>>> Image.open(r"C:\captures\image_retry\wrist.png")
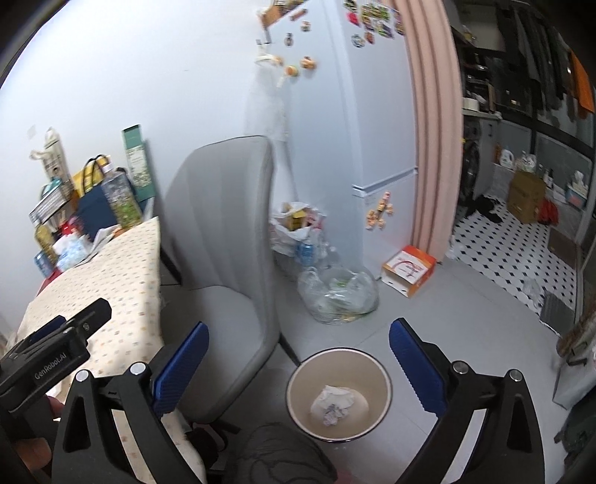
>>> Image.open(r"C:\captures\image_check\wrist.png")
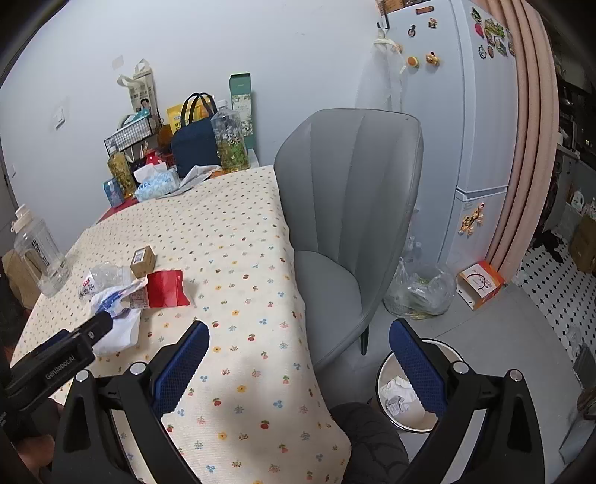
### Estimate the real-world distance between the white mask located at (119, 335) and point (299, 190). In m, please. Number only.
0.612

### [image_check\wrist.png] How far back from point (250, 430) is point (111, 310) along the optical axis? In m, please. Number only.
0.064

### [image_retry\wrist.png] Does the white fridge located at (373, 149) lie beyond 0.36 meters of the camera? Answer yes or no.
yes

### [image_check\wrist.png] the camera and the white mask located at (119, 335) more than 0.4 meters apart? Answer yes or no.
no

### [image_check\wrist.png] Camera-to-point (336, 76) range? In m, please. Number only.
0.830

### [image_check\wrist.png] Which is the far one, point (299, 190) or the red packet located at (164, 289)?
point (299, 190)

